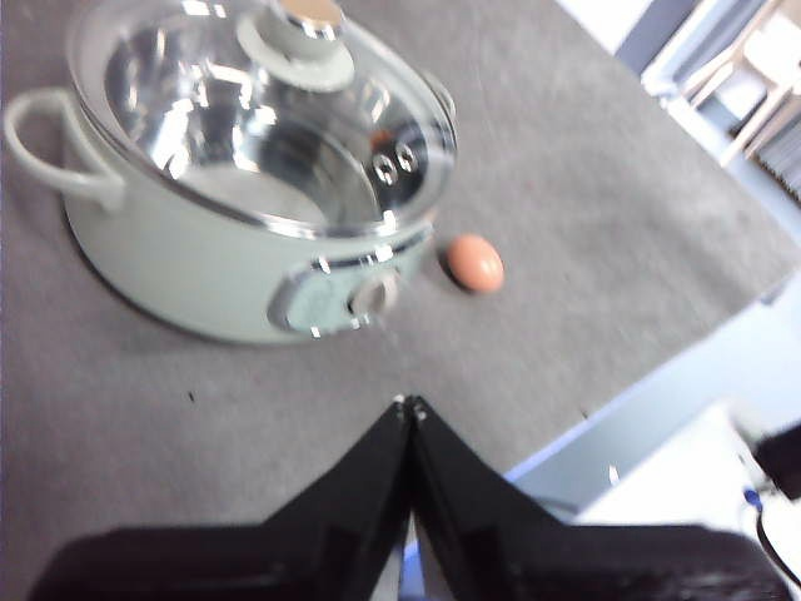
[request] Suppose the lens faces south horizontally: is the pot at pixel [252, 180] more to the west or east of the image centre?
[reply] East.
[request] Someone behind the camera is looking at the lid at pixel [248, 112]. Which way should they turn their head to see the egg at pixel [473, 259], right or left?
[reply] Right.
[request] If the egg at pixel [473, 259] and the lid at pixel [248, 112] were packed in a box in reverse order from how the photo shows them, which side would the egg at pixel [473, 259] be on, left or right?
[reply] Left.
